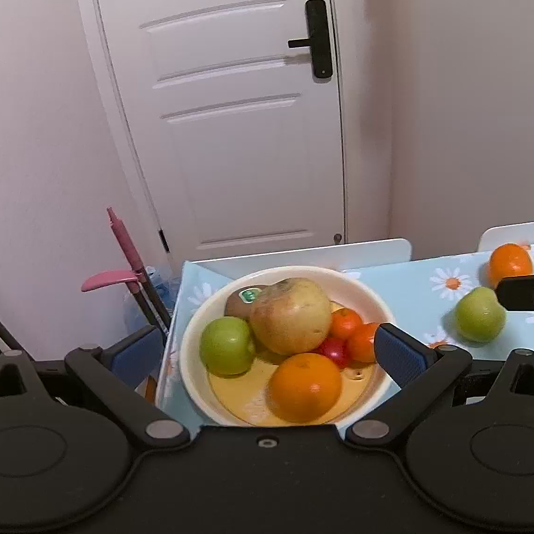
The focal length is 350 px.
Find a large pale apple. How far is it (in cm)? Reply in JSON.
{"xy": [290, 316], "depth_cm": 27.7}
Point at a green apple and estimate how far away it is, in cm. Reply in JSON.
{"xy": [226, 345], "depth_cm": 29.2}
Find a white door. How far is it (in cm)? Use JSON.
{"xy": [226, 89], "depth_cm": 109.1}
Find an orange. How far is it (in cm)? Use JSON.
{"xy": [509, 265], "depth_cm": 32.8}
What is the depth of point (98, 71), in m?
1.001
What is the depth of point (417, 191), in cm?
105.4
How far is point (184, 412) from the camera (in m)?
0.279
